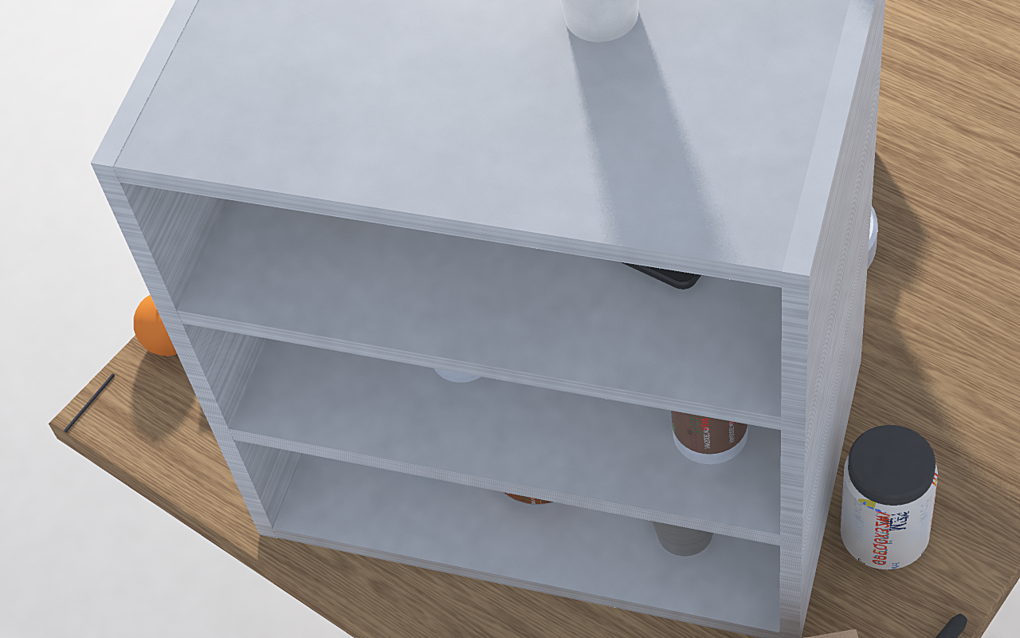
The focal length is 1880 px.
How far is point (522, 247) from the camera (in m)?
1.35
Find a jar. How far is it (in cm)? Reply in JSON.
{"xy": [888, 497], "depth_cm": 144.9}
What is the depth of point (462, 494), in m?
1.61
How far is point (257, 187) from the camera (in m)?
1.20
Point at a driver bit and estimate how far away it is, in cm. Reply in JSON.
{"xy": [88, 403], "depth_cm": 173.0}
